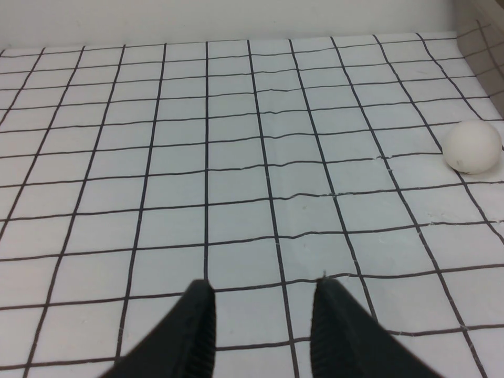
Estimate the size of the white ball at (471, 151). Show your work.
Real span ≈ 3.9 cm
Opposite edges: (471, 120), (471, 173)
Span in the image = 173 − 120 = 53 px
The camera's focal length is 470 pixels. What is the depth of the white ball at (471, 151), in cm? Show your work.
Distance from the camera = focal length × real span ÷ span in the image = 470 × 3.9 ÷ 53 = 34.6 cm
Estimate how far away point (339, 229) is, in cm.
32.5
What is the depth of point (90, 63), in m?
0.525
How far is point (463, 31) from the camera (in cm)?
48.5
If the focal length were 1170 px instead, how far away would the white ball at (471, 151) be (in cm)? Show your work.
Distance from the camera = focal length × real span ÷ span in the image = 1170 × 3.9 ÷ 53 = 86.1 cm
